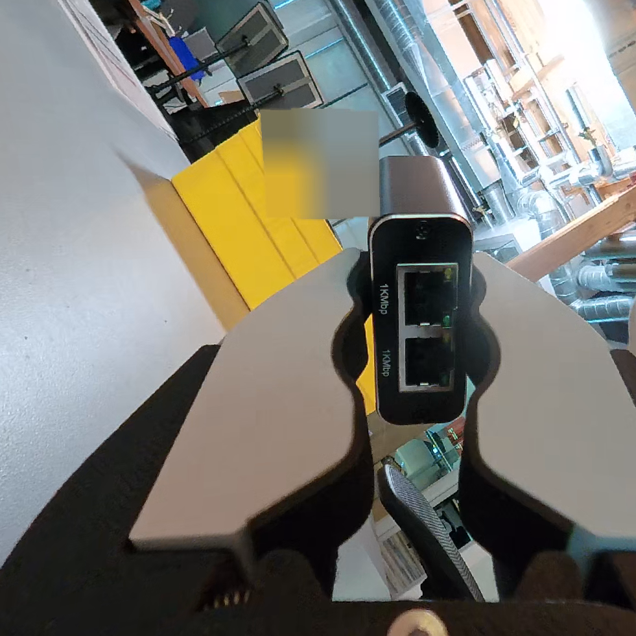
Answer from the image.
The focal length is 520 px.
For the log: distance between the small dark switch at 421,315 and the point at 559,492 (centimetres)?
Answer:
approx 5.4 cm
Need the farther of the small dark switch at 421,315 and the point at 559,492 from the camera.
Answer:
The small dark switch at 421,315 is deeper.
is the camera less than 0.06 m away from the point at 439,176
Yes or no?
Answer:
no
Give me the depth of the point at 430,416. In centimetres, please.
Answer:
12.0 cm, roughly.
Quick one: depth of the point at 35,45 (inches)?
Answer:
Somewhere near 14.0 in.
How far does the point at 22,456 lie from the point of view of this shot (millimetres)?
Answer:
The camera is 132 mm from the point at 22,456.
